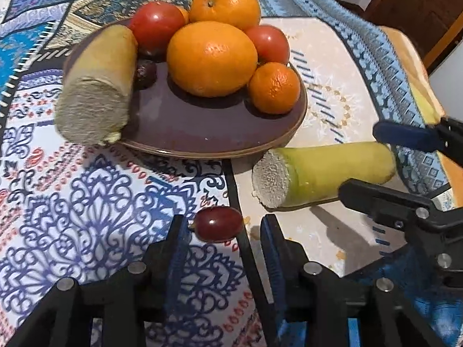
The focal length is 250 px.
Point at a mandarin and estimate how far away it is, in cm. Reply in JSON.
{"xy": [274, 88], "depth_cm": 15.8}
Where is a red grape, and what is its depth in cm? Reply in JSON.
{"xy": [218, 223], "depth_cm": 12.0}
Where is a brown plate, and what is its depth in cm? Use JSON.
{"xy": [210, 137], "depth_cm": 14.8}
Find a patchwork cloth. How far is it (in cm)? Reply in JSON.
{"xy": [26, 181], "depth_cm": 11.7}
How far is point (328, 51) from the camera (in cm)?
23.6
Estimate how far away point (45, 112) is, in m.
0.141
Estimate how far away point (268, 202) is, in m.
0.143
